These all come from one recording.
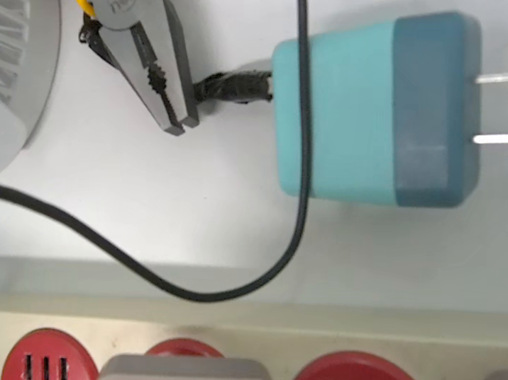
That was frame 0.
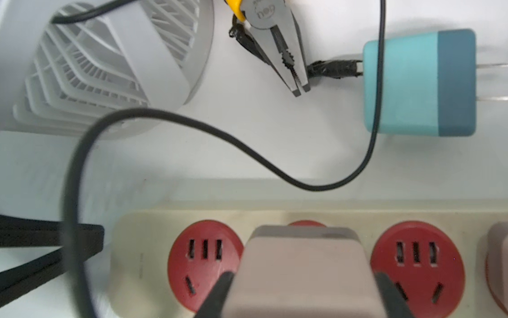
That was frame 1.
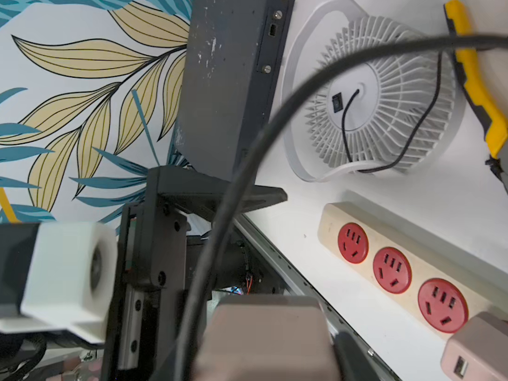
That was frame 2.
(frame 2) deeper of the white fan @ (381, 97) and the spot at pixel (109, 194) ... spot at pixel (109, 194)
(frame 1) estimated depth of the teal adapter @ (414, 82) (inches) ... 4.6
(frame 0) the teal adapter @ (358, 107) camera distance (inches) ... 4.7
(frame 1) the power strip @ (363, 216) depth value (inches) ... 5.1
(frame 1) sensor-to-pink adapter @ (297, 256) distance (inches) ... 3.6
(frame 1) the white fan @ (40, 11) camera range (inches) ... 3.7
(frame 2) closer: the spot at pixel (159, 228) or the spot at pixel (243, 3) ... spot at pixel (159, 228)
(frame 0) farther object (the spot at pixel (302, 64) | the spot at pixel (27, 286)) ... spot at pixel (27, 286)
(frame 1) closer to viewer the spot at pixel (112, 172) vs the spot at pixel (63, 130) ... spot at pixel (63, 130)
